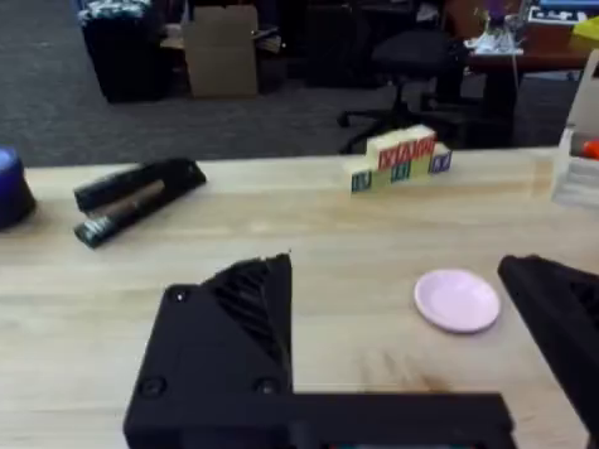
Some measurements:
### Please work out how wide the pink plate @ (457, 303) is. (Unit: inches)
~3.2 inches

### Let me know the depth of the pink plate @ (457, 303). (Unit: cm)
~44.7 centimetres

